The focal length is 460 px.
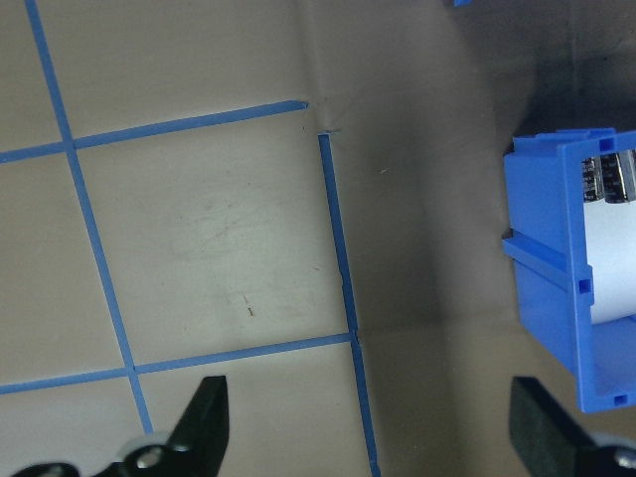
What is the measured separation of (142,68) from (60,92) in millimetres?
82

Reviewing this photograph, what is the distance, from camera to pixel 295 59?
0.419 m

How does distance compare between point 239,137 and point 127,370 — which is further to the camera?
point 127,370

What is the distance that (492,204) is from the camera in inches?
17.64

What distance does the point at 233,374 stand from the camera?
491mm

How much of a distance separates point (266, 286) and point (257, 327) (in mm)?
46

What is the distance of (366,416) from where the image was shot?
1.646 feet

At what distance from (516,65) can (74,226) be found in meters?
0.448

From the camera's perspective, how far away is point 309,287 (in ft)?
1.537

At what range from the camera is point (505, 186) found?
44.4 centimetres

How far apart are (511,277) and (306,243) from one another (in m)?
0.210

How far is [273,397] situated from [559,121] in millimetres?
399

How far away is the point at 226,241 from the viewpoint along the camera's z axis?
0.458 metres

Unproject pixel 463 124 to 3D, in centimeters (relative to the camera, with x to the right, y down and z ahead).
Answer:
(13.3, -10.7, 43.1)

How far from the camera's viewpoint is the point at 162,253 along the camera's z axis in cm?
46.1

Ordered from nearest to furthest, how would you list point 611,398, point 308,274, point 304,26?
point 611,398, point 304,26, point 308,274

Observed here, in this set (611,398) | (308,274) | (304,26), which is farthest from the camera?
(308,274)

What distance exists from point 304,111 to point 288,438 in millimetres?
349

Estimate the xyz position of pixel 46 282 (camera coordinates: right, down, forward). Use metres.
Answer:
(-0.281, 0.045, 0.468)

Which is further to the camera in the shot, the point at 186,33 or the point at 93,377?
the point at 93,377

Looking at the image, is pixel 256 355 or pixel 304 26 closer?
pixel 304 26

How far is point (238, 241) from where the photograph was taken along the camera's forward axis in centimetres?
45.8

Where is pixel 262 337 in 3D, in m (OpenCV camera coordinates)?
(-0.062, 0.103, 0.481)
